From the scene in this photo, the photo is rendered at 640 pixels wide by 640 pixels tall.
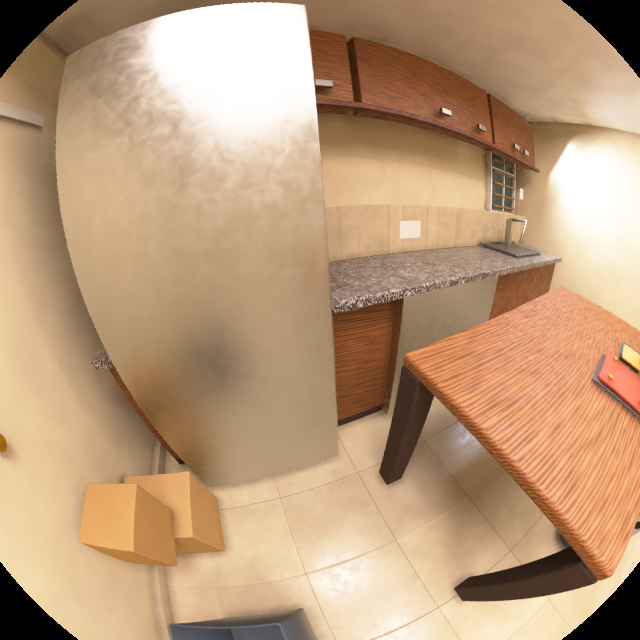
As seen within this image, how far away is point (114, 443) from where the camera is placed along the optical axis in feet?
2.61

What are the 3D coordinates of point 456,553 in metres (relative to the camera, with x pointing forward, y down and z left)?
(0.617, 1.098, -0.642)

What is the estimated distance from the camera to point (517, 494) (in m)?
0.77

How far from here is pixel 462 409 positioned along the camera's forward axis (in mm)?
496

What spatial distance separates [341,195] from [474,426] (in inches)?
63.18

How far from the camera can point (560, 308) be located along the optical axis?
0.85 metres

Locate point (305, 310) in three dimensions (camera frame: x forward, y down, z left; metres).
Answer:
(0.769, -0.030, 0.046)

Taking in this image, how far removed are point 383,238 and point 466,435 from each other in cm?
141.4

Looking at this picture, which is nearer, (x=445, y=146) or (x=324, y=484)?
(x=324, y=484)

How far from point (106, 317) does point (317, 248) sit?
2.284 feet

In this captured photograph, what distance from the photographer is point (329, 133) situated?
4.334ft

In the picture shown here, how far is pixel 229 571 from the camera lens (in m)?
0.63

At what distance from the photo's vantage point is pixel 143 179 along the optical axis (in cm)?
43.3

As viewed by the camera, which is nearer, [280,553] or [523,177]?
[280,553]

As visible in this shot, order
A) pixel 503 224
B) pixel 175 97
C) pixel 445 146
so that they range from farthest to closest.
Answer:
pixel 503 224 > pixel 445 146 > pixel 175 97

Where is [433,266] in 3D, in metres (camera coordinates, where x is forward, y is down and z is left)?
(1.309, -0.319, -0.677)

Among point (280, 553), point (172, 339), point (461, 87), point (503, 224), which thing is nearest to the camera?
point (172, 339)

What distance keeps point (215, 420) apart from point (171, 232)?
708mm

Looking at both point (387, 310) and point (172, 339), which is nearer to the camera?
point (172, 339)

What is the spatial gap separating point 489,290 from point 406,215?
2.496 feet

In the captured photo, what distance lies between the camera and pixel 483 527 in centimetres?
68.7

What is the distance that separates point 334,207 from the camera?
1327mm

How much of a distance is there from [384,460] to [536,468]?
0.82 meters
